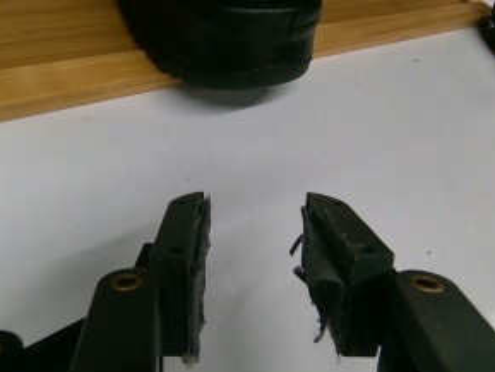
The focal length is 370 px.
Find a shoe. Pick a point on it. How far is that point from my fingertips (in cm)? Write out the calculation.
Where the fingertips would meet: pixel (258, 227), depth ≈ 11.2 cm
Shoe: pixel (230, 45), depth ≈ 15.7 cm
Forward = object depth - fingertip depth = 15.7 - 11.2 = 4.5 cm
Right of the fingertips ≈ -0.7 cm
Down from the fingertips ≈ -7.5 cm
Straight-line distance = √(forward² + right² + down²) = √(4.5² + (-0.7)² + (-7.5)²) = 8.8 cm
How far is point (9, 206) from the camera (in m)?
0.14
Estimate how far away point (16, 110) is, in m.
0.15
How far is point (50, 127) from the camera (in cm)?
15.9
